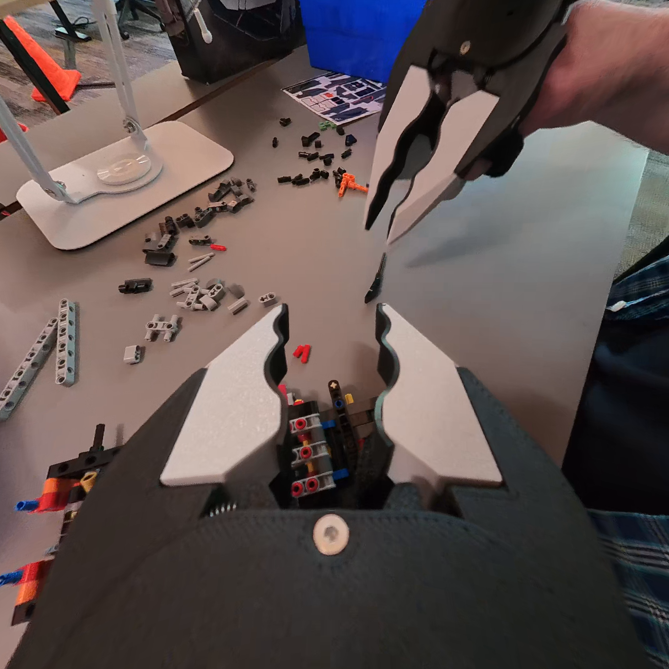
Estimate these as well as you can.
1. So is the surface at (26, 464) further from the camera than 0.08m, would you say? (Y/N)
Y
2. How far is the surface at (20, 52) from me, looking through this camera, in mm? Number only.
1233
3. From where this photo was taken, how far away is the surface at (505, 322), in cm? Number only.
23.7
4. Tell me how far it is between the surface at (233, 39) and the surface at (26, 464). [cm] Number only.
63.4
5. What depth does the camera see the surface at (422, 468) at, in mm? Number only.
64
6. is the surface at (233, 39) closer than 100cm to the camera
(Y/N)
Y
